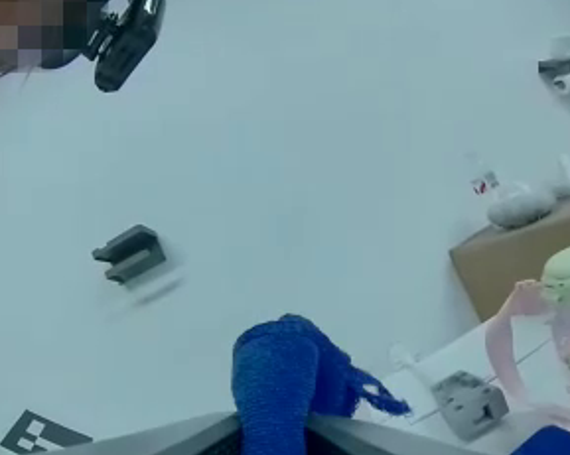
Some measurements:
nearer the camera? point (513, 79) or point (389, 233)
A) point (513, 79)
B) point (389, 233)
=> B) point (389, 233)
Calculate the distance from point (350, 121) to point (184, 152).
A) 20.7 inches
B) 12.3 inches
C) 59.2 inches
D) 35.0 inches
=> A) 20.7 inches
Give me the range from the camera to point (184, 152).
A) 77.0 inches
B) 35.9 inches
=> B) 35.9 inches
